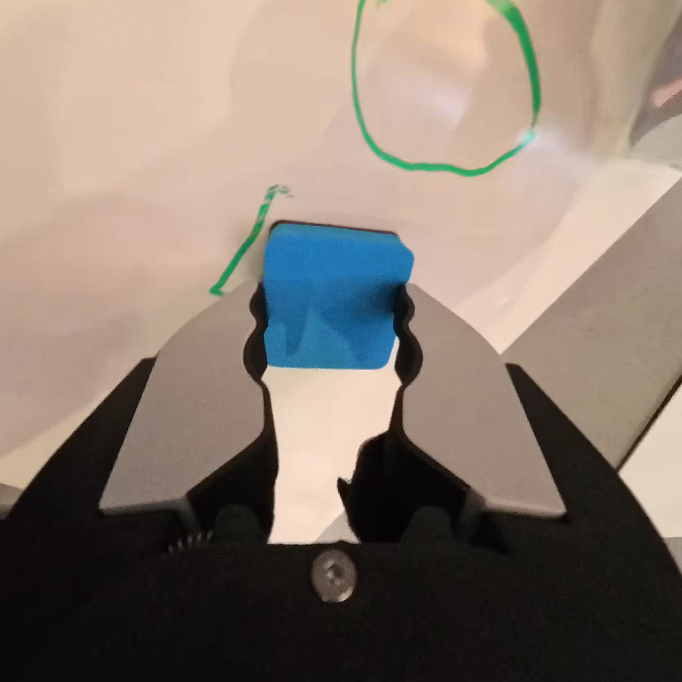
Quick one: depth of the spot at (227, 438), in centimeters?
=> The spot at (227, 438) sits about 7.3 centimeters away.
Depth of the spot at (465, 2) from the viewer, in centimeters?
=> The depth is 10.5 centimeters.
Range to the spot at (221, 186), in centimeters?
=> Roughly 12.5 centimeters from the viewpoint.
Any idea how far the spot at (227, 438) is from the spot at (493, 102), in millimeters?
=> The distance is about 132 millimeters.
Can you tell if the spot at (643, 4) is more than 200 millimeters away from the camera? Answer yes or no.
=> no
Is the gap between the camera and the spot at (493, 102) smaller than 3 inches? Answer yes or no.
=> no
